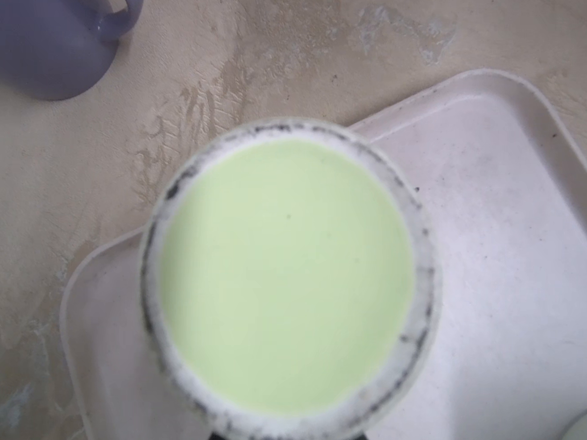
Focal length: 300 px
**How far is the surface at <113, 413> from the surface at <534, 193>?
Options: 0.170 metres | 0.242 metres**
0.242 metres

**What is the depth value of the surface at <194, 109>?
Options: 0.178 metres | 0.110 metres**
0.178 metres

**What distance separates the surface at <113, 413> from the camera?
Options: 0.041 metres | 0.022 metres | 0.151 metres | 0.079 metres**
0.151 metres

